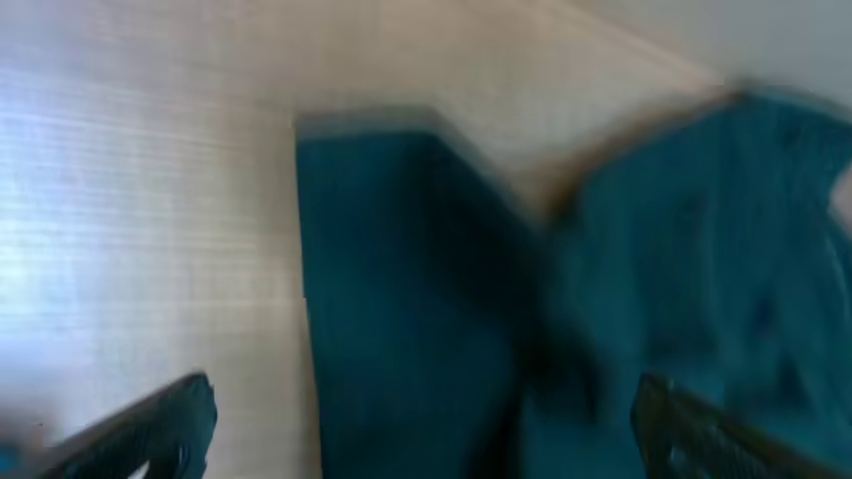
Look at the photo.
How far must the fingertips go to be at the navy cloth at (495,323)? Roughly is fine.
roughly 12 cm
